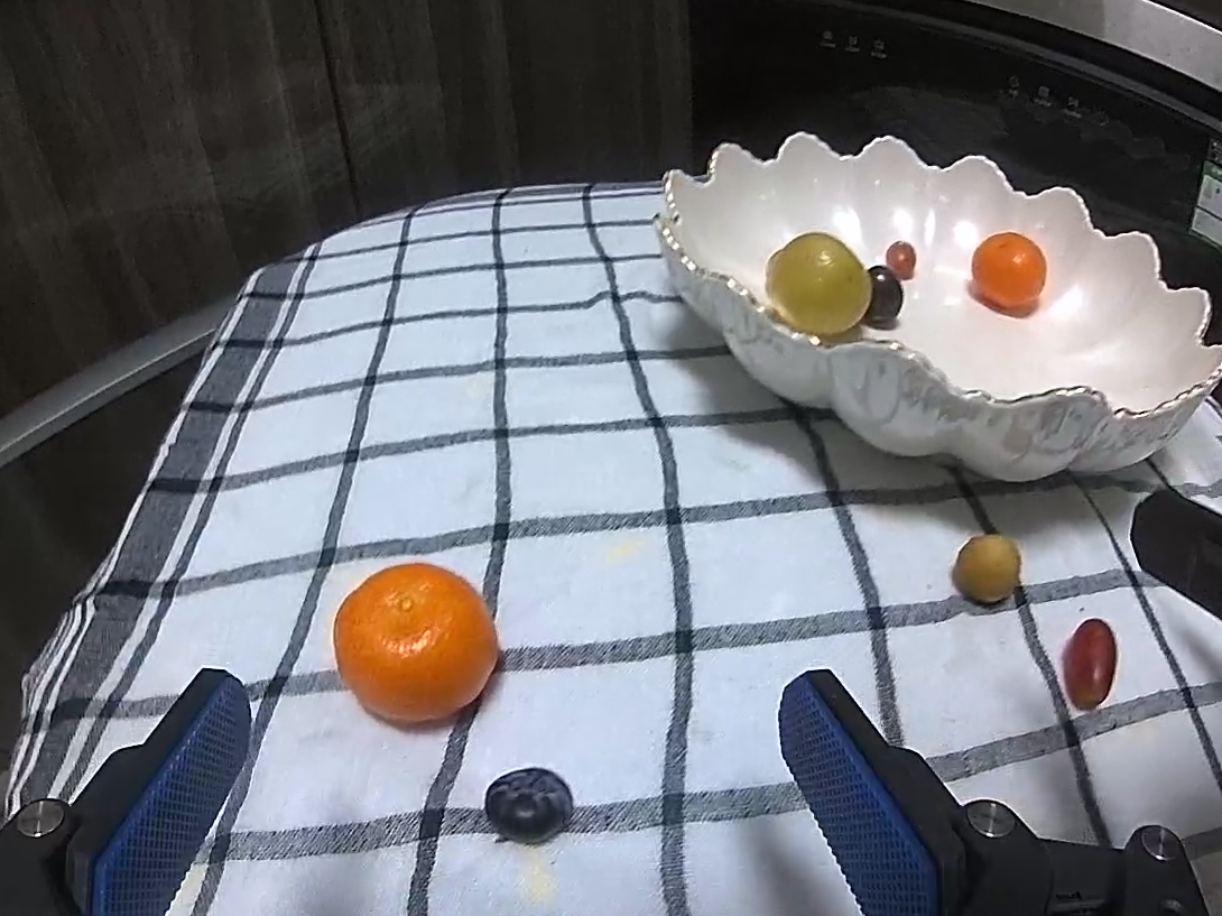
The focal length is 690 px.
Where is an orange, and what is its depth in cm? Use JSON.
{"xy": [413, 635], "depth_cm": 17.1}
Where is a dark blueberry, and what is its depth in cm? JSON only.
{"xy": [525, 802], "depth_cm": 15.1}
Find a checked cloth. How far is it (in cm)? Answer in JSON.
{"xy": [481, 387], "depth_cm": 30.4}
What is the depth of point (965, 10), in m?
0.38
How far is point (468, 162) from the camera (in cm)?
60.5
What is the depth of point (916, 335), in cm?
29.3
